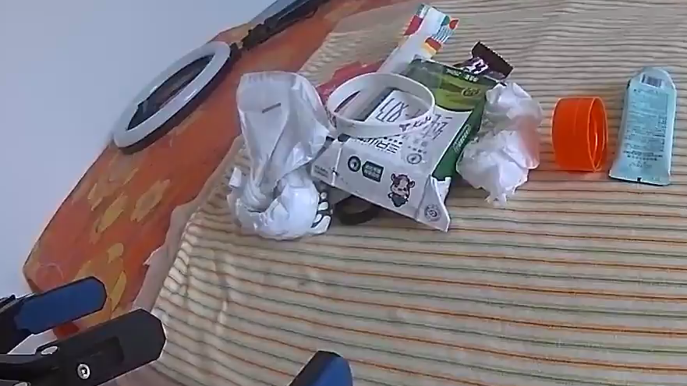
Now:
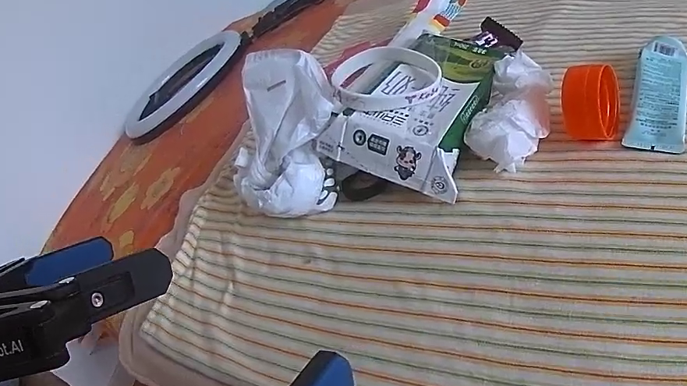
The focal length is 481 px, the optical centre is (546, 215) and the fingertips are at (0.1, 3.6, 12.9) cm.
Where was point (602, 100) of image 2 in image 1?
[591, 132]
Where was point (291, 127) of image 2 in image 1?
[286, 151]
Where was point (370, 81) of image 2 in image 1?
[364, 107]
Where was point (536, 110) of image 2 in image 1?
[526, 141]
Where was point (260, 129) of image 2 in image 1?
[255, 151]
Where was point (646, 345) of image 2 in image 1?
[633, 371]
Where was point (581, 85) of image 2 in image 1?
[571, 117]
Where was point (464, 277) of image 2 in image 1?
[457, 303]
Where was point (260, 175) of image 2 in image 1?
[255, 196]
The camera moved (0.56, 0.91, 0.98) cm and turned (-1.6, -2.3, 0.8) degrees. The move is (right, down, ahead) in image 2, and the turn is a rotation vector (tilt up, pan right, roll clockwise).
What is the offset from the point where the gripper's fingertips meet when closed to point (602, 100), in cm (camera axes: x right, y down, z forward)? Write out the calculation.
In image 1: (591, 132)
Lens distortion: too large to triangulate
Estimated depth ≈ 28.0 cm
Right of the camera ≈ 3.3 cm
Down from the camera ≈ -6.9 cm
Offset = (right, down, depth) - fingertips = (3.3, -6.9, 28.0) - (0.1, 3.6, 12.9) = (3.2, -10.5, 15.1) cm
Between the fingers? no
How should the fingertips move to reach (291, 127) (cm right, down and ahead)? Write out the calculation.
In image 1: (286, 151)
Lens distortion: large, but it has little effect on this depth
Without the rotation = (286, 151) rotated by (1.6, 2.3, -0.8) degrees = (309, 142)
Disparity in x = 309 - 291 = 18 px
Pixels from centre = 309 - 546 = -237 px
Depth = (focal length · move right - pixels from centre · move ahead) / disparity = (481 · 0.56 - (-237) · 0.98) / 18 = (269.36 - (-232.26)) / 18 = 501.62 / 18 = 27.9 cm
Right of the camera ≈ -16.8 cm
Down from the camera ≈ -5.8 cm
Offset = (right, down, depth) - fingertips = (-16.8, -5.8, 27.9) - (0.1, 3.6, 12.9) = (-16.9, -9.4, 15.0) cm
Between the fingers? no
